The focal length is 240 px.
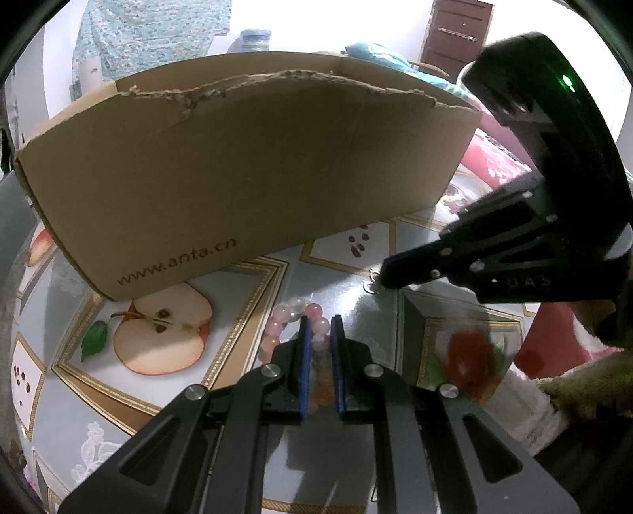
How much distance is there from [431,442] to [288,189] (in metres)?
0.13

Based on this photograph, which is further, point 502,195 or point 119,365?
point 502,195

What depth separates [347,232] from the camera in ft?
0.60

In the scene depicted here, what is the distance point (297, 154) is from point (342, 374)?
97 mm

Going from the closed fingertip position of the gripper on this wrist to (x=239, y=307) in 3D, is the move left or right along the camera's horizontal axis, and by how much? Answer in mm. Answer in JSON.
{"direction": "left", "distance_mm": 44}

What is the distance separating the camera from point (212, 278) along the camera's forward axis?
14.0 cm

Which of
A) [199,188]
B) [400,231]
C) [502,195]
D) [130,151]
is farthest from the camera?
[400,231]

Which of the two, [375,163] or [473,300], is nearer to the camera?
[375,163]

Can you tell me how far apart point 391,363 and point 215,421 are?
0.10 meters

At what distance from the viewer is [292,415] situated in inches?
2.60

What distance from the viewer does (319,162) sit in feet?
0.38

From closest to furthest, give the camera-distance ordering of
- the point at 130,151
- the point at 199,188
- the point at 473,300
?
the point at 130,151 < the point at 199,188 < the point at 473,300

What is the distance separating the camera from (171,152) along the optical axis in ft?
0.24

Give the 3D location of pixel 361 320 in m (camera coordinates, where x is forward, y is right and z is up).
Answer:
(0.138, 0.026, -0.031)

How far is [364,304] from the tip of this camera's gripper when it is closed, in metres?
0.03

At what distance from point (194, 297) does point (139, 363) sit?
2.08 inches

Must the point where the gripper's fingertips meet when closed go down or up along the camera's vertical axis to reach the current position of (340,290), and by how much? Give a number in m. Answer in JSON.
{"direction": "up", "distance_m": 0.020}

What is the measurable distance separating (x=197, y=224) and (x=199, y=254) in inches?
0.87

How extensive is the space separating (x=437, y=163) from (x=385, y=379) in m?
0.17

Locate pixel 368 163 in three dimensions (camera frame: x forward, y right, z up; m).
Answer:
(0.134, 0.031, 0.062)

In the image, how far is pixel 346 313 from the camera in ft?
0.46

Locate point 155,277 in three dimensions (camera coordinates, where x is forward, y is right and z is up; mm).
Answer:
(118, -94, -6)

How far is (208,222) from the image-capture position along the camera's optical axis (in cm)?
11.2

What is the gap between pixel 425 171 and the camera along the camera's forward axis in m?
0.17

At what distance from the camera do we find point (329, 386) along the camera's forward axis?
112 millimetres

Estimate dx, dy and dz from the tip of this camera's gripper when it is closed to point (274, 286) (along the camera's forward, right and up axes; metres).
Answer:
(0.014, -0.025, 0.023)

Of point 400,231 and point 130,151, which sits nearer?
point 130,151
